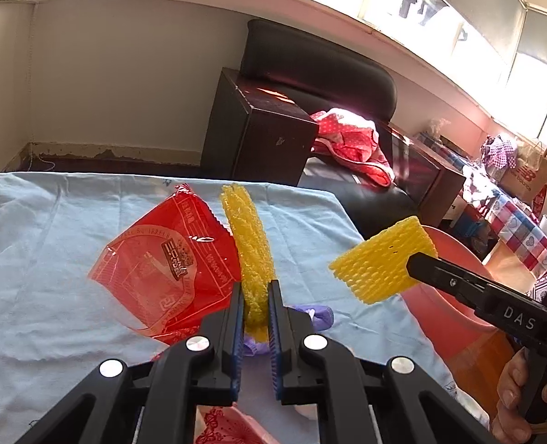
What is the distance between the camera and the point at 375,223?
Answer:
35.1 inches.
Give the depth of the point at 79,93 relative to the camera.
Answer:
38.0 inches.
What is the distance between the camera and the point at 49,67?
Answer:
32.1 inches.
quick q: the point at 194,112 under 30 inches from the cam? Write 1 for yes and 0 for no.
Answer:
0
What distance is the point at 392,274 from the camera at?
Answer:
7.8 inches.
